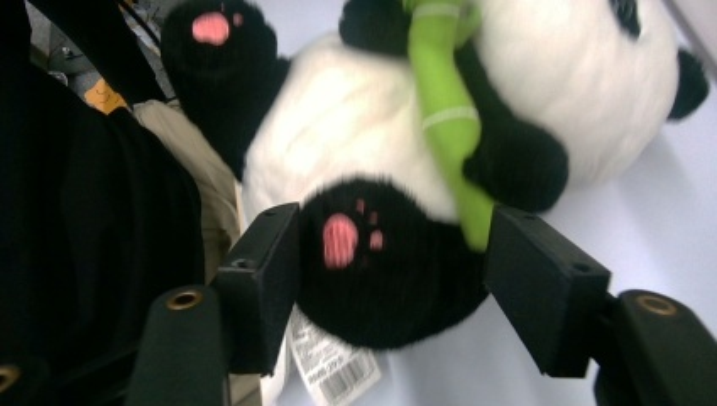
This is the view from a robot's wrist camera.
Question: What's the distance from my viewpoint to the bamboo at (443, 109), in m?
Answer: 0.125

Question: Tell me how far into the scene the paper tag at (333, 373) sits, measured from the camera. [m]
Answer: 0.207

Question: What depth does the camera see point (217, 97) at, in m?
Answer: 0.146

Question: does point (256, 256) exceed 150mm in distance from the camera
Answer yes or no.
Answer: No.

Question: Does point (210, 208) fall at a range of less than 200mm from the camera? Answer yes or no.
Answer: No.

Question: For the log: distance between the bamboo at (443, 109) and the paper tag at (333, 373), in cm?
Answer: 15.8

